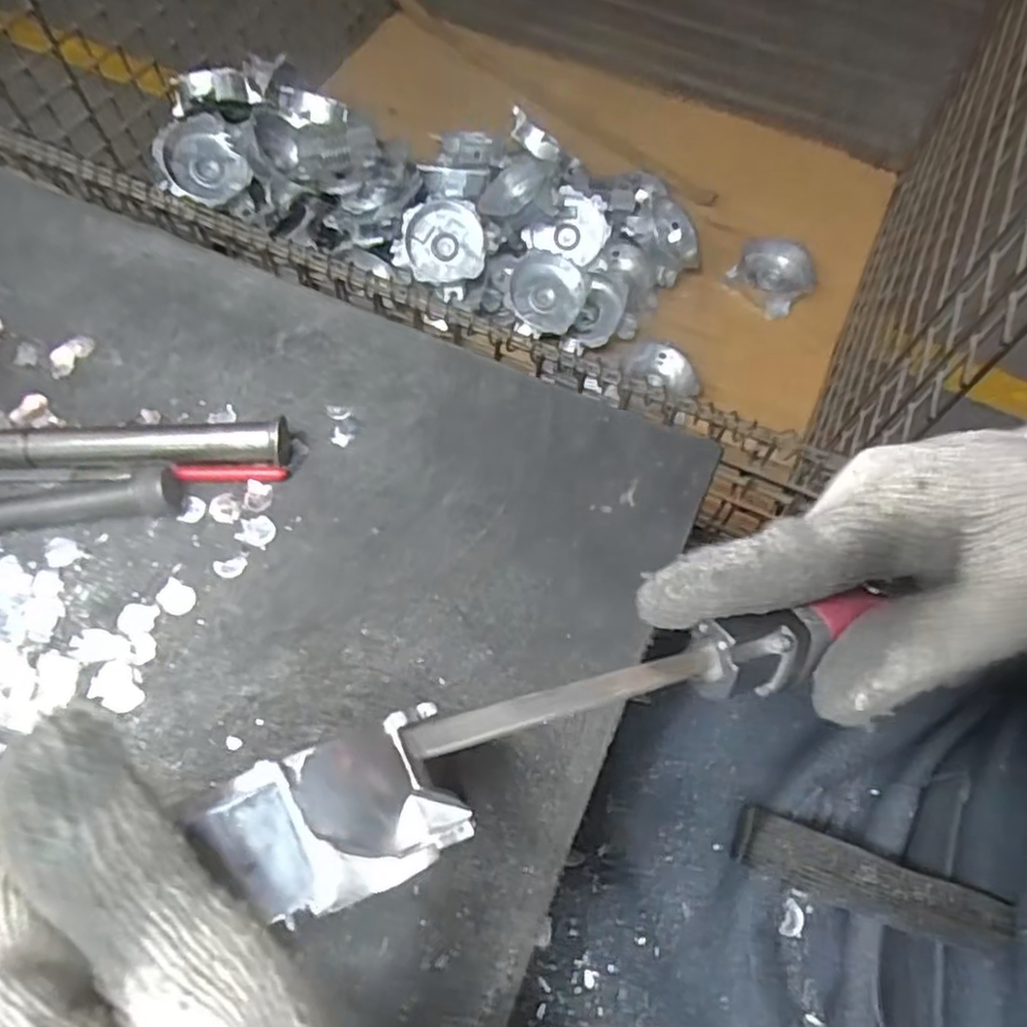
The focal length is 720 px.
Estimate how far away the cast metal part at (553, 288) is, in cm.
113.8
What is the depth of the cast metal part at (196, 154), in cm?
110.2
